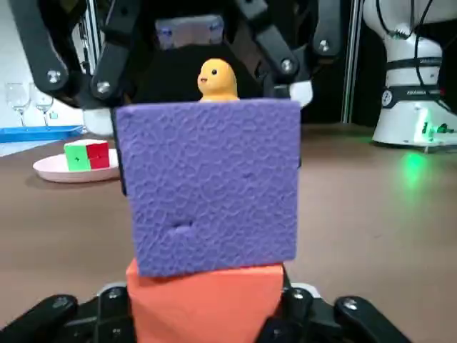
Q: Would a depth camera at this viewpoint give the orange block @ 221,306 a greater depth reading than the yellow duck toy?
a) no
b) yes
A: a
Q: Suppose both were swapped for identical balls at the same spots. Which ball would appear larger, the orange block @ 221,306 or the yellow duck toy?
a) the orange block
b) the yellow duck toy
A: a
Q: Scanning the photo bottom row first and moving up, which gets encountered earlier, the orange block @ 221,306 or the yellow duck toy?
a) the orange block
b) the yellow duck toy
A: a
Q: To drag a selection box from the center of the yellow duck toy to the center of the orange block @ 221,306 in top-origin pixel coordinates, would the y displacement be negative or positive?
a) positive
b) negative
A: a
